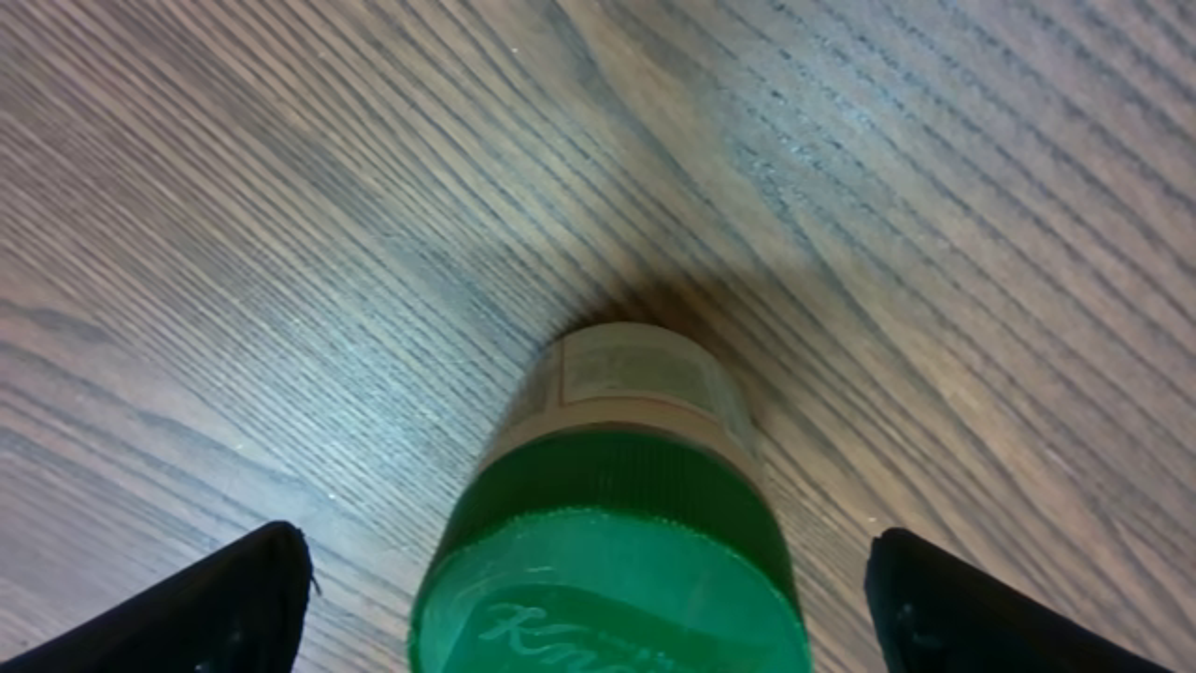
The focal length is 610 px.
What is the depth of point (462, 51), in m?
0.145
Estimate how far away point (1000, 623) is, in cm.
6.5
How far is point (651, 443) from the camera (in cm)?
10.1
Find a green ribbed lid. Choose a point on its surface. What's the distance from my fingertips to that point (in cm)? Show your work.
Where the fingertips would meet: at (591, 556), depth ≈ 9.5 cm
Green ribbed lid: at (612, 571), depth ≈ 8.4 cm
Forward = object depth - fingertip depth = 8.4 - 9.5 = -1.1 cm
Right of the fingertips ≈ 0.3 cm
Down from the fingertips ≈ -0.2 cm
Total distance = sqrt(forward^2 + right^2 + down^2) = sqrt((-1.1)^2 + 0.3^2 + (-0.2)^2) = 1.2 cm
